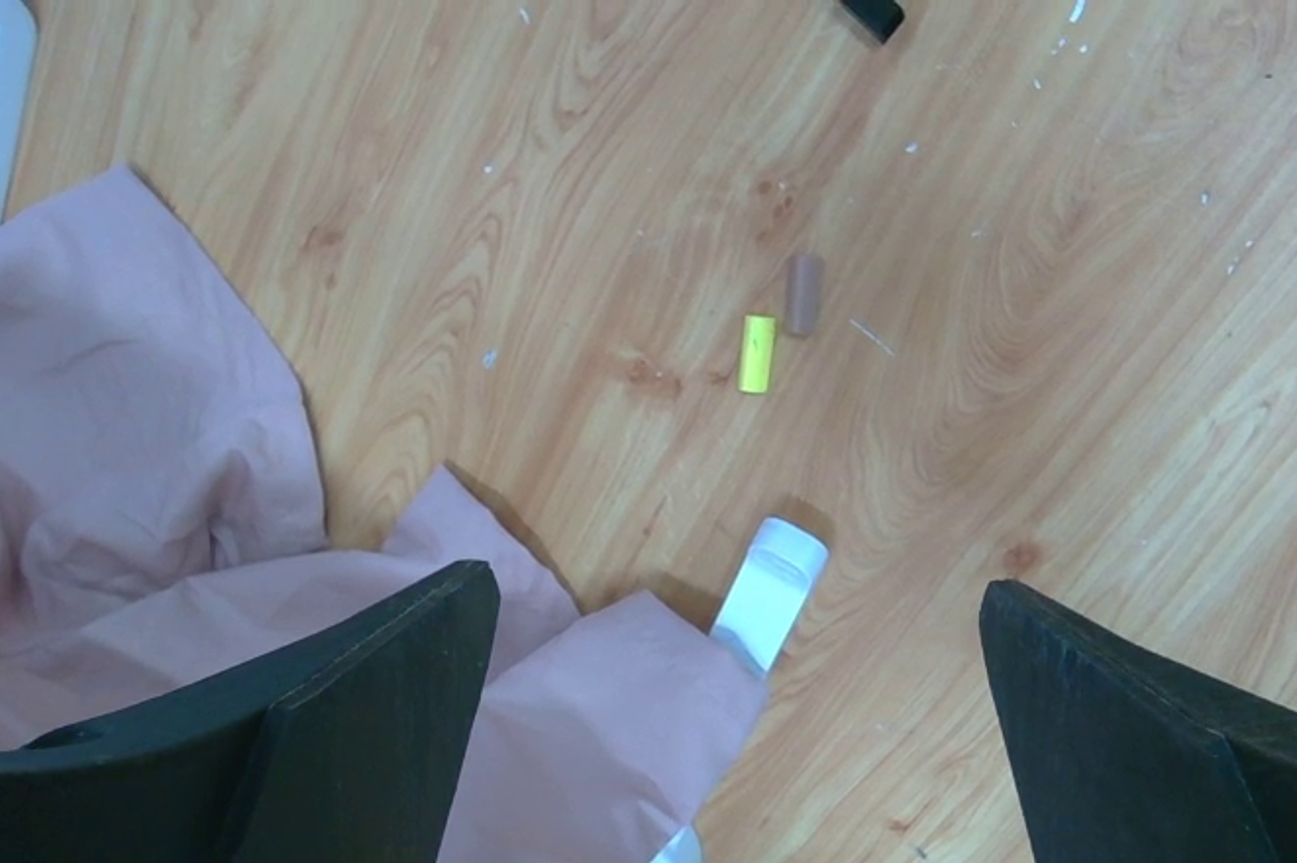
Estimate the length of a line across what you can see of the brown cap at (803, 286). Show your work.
True size ~ 3.2 cm
Edges: (799, 336), (806, 254)
Apparent size = sqrt((806 - 799)**2 + (336 - 254)**2) = 82 px
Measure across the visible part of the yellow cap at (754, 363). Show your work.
True size ~ 3.2 cm
Edges: (751, 393), (761, 314)
Apparent size = sqrt((761 - 751)**2 + (393 - 314)**2) = 80 px
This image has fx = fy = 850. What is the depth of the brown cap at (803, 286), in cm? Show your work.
Depth = focal length * true size / apparent size = 850 * 3.2 / 82 = 33.2 cm
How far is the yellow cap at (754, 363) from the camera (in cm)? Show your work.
Depth = focal length * true size / apparent size = 850 * 3.2 / 80 = 34.0 cm
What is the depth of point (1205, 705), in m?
0.087
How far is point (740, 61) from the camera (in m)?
0.329
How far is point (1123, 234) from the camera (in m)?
0.298
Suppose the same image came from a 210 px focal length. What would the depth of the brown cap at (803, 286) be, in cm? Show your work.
Depth = focal length * true size / apparent size = 210 * 3.2 / 82 = 8.2 cm
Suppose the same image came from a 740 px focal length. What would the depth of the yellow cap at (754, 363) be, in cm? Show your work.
Depth = focal length * true size / apparent size = 740 * 3.2 / 80 = 29.6 cm
